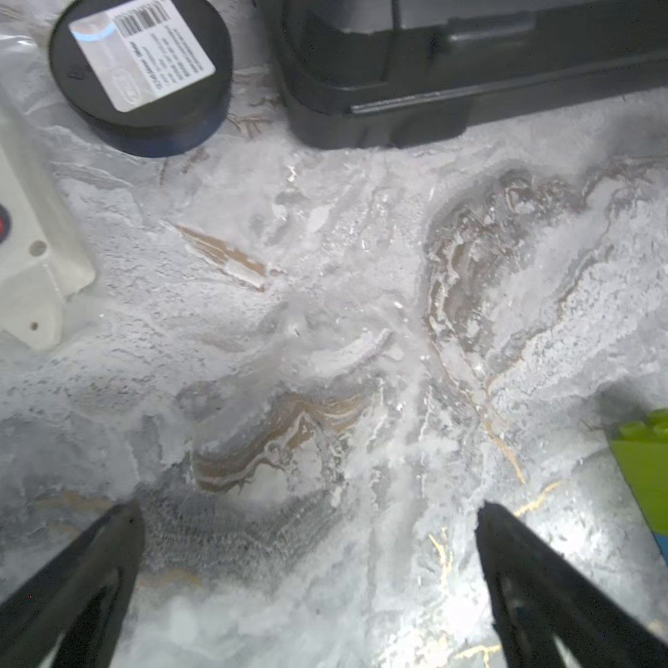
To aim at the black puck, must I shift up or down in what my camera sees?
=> up
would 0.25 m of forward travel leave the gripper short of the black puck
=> no
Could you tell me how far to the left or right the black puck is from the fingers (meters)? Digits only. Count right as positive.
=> -0.078
